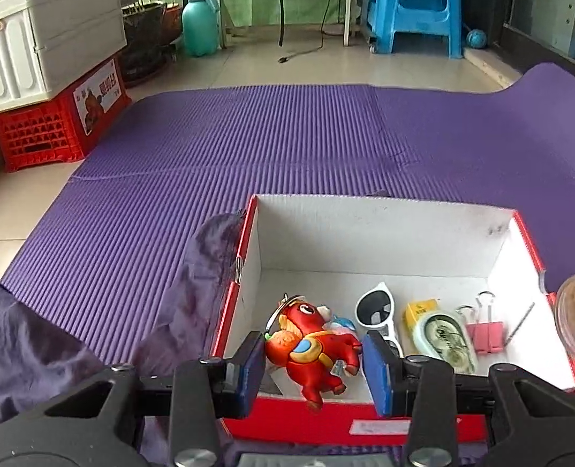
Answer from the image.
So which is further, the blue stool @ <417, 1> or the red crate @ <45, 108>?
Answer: blue stool
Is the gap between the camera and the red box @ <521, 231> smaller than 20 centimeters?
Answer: No.
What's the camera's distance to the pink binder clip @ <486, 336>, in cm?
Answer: 37.1
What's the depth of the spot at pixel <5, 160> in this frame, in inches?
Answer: 30.6
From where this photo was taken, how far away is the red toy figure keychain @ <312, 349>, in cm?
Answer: 14.1
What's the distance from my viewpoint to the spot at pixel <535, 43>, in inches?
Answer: 41.0
